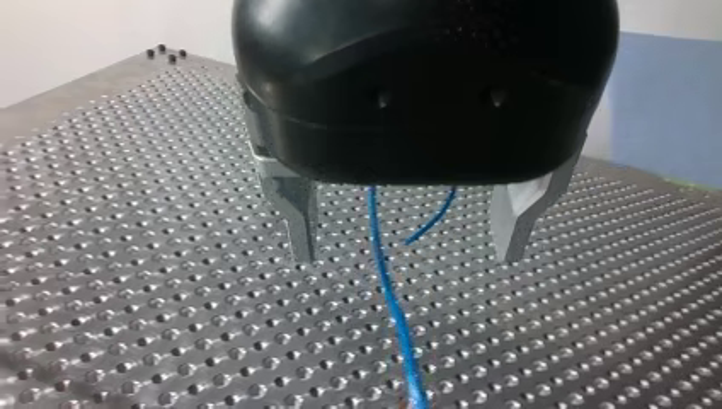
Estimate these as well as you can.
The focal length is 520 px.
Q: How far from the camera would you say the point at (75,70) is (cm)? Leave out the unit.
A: 129.4
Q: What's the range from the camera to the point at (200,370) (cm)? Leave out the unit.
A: 28.3
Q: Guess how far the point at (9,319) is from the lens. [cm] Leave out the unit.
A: 28.8
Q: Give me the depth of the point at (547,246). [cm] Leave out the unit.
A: 46.3
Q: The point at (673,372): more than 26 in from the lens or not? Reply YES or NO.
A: NO
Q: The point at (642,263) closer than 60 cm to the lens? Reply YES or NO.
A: YES
